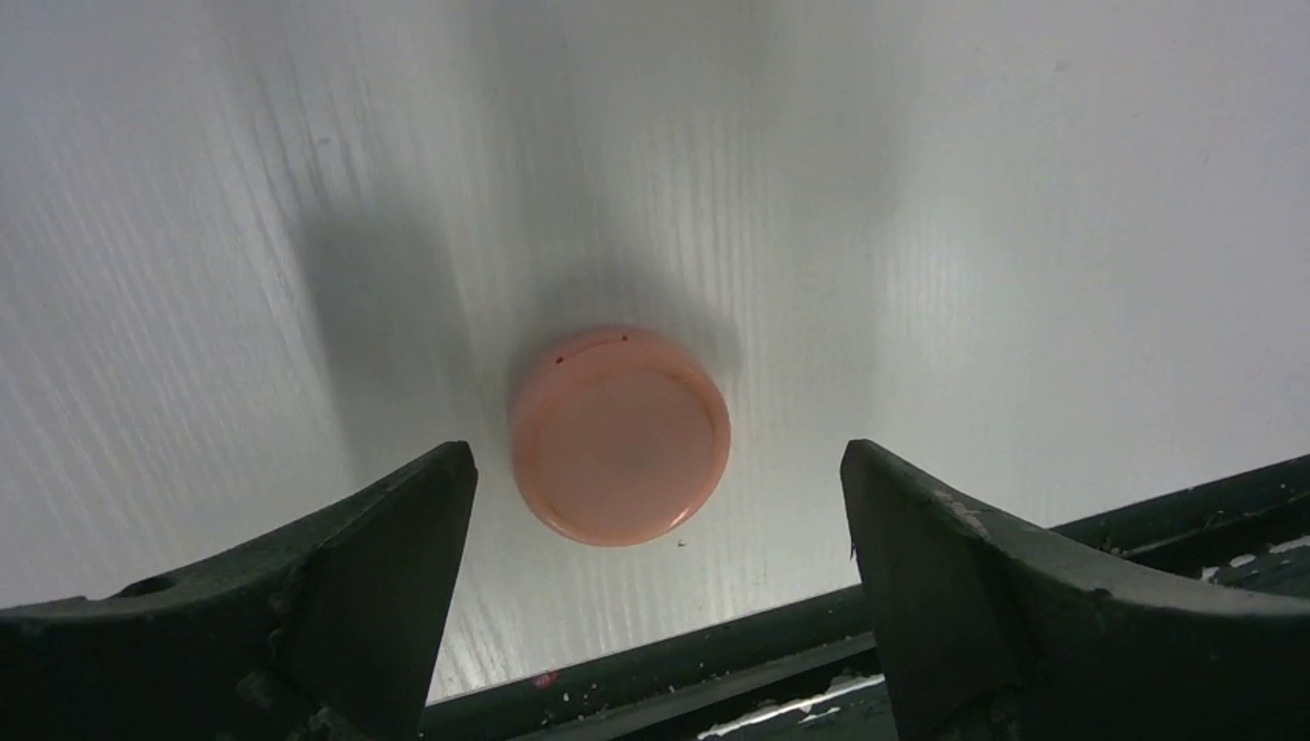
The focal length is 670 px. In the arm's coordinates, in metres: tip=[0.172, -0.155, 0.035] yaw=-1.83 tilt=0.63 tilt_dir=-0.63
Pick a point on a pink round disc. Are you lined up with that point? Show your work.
Pink round disc: pixel (618, 437)
Where the gripper would land if lowered vertically: (644, 434)
Offset right in the image ~ -0.006 m
Offset up in the image ~ -0.001 m
Image right, in the arm's axes = (cos(yaw), sin(yaw)) = (cos(-1.83), sin(-1.83)) = (-0.256, -0.967)
Image up, in the arm's axes = (-sin(yaw), cos(yaw)) = (0.967, -0.256)
Move = offset right * image right + offset up * image up = -0.006 * (-0.256, -0.967) + (-0.001) * (0.967, -0.256) = (0.001, 0.006) m
Goal = tip + move = (0.172, -0.155) + (0.001, 0.006) = (0.173, -0.149) m
Length of the move = sqrt(0.001**2 + 0.006**2) = 0.006 m
Lined up (within 0.02 m)? 0.006 < 0.02, so yes
